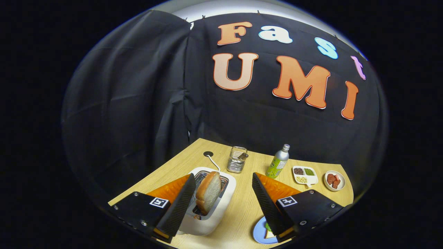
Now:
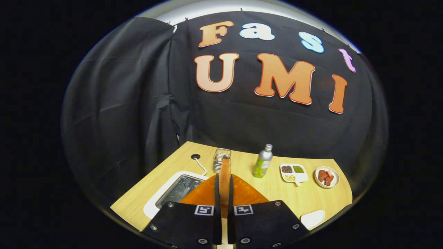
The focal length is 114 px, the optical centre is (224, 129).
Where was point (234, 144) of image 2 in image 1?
[246, 144]
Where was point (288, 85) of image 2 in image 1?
[305, 88]
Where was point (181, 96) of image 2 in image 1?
[196, 92]
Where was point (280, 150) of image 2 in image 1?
[292, 152]
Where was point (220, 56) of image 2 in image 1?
[240, 55]
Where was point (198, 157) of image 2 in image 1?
[211, 154]
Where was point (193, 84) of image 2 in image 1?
[209, 81]
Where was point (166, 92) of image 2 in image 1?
[181, 87]
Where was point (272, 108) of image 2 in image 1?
[288, 110]
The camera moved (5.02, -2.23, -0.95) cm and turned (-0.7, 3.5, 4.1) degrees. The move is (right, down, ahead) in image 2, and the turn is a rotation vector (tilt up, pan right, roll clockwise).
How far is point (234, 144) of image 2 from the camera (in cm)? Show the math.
Match in image 1: (246, 144)
Lens distortion: small
With the camera's turn undone = (246, 144) rotated by (0.7, -3.5, -4.1) degrees = (240, 141)
Shift in x = 240 − 234 = 6 px, too small to triangulate
Estimated depth ≈ 86.1 cm
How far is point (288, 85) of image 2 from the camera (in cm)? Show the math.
Match in image 1: (305, 88)
Lens distortion: too large to triangulate
Estimated depth ≈ 54.1 cm
